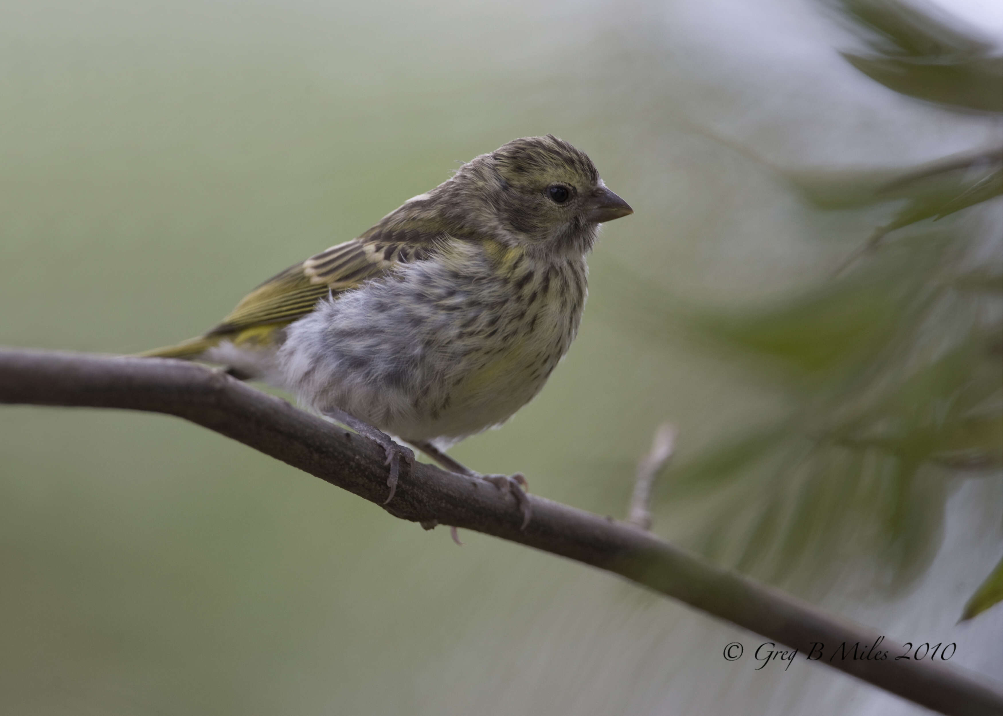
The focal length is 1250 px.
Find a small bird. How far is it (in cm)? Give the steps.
Location: (430, 307)
Edge pixels: (146, 355), (623, 202)
Size in the image = sqrt((623 - 146)**2 + (355 - 202)**2) = 501 px
Real size ~ 10.0 cm
Distance = focal length * real size / size in the image = 1250 * 10.0 / 501 = 25.0 cm
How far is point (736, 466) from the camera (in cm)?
14.1
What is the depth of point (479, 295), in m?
0.24
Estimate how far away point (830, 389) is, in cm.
14.0
